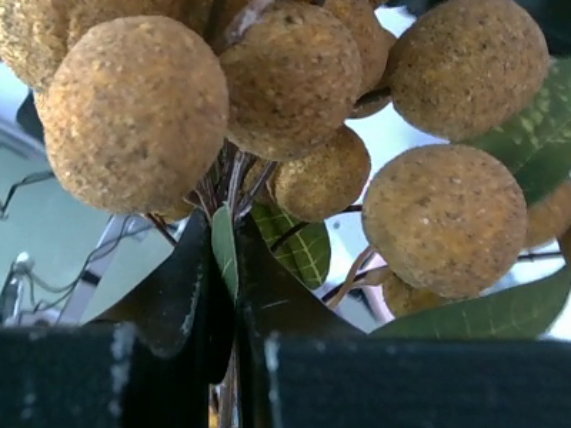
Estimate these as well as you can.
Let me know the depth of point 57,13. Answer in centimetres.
Maybe 7.7 centimetres.

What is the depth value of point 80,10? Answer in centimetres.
Maybe 7.8 centimetres.

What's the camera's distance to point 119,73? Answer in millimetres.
It's 70 millimetres away.

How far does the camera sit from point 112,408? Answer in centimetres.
Roughly 3.3 centimetres.

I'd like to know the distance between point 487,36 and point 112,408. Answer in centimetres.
~10.2 centimetres

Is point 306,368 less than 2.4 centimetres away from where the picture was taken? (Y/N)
N

